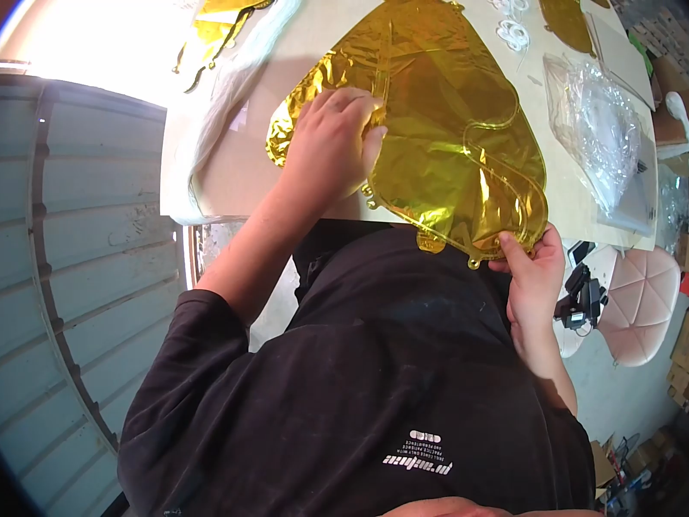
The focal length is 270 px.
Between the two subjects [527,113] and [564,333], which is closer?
[527,113]

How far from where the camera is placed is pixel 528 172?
0.29 m

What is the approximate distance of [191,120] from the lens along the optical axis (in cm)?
34.7

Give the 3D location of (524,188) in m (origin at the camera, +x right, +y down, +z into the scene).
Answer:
(0.233, -0.089, 0.275)

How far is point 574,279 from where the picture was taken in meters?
0.60

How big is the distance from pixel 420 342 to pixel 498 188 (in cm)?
22.0

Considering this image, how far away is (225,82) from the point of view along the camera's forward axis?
0.31 m

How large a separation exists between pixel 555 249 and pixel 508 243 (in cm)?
6.5

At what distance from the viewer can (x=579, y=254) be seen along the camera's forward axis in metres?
0.81

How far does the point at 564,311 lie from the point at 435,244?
0.67 m

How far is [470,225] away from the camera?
314 millimetres

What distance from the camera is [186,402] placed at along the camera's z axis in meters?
0.16

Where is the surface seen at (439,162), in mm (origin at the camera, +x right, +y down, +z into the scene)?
(122, -123, 311)

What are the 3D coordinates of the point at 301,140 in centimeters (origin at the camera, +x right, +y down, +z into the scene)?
(-4.7, -12.6, 26.3)

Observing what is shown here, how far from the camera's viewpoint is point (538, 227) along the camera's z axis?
26.9cm

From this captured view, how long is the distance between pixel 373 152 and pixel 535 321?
282 millimetres

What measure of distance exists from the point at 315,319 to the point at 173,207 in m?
0.32

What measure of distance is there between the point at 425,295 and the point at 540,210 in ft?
0.62

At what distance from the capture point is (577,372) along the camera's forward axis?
103.3cm
